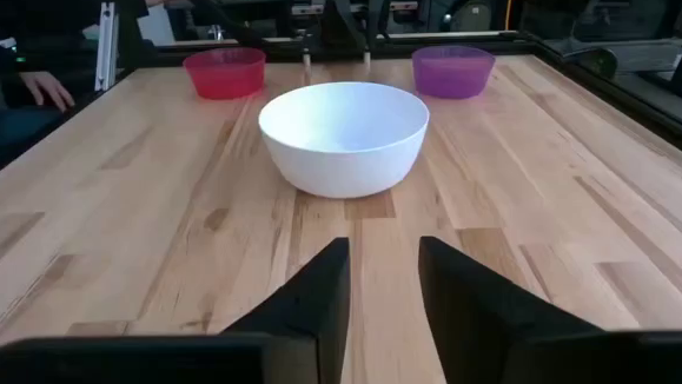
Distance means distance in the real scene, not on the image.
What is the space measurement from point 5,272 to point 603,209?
487 mm

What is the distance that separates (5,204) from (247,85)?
0.314 metres

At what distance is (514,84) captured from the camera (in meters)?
0.574

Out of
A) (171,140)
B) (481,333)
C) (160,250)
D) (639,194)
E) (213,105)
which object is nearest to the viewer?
(481,333)

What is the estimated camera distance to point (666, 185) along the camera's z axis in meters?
0.349

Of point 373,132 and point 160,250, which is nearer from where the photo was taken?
point 160,250

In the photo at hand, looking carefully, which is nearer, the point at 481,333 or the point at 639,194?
the point at 481,333

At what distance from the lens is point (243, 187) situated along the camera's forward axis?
1.225 feet

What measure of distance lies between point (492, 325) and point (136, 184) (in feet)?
1.311

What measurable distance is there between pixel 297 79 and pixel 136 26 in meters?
0.316

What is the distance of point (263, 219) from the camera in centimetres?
33.3

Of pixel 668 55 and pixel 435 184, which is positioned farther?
pixel 668 55

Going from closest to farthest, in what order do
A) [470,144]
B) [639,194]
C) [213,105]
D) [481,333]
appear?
[481,333] < [639,194] < [470,144] < [213,105]

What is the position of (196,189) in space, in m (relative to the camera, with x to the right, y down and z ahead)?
(-0.141, -0.003, 0.377)

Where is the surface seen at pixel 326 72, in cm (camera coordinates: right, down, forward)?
(-2.4, -20.4, 64.8)

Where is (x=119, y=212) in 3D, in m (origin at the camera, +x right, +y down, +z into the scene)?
(-0.200, 0.019, 0.350)

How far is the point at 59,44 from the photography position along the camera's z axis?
2.477 feet

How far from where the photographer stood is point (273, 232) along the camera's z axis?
32.0 cm

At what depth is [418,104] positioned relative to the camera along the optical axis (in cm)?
37.0

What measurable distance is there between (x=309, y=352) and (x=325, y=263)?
3.4cm

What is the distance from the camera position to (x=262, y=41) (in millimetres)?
718

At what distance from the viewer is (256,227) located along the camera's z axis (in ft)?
1.066

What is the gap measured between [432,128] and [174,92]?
15.86 inches
